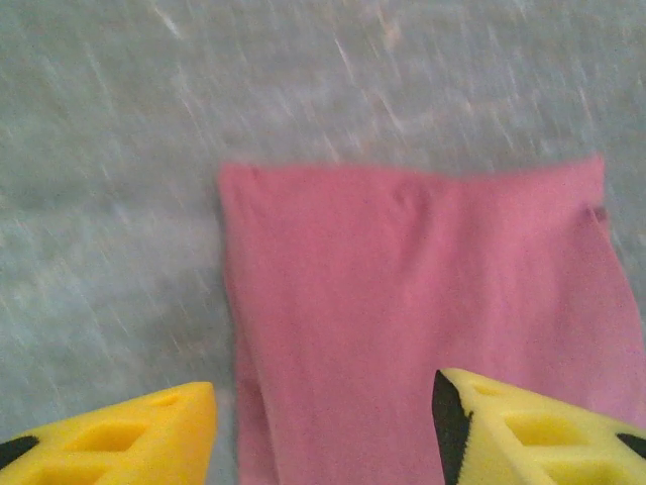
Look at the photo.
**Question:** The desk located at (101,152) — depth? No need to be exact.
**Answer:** 20 centimetres

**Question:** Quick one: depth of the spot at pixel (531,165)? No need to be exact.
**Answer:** 28 centimetres

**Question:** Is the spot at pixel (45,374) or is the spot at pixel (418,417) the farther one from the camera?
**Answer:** the spot at pixel (418,417)

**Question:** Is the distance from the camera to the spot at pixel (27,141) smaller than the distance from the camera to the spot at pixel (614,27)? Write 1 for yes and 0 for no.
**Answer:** 1

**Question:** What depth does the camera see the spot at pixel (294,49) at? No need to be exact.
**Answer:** 24 centimetres

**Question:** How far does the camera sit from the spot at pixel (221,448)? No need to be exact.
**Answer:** 20 centimetres

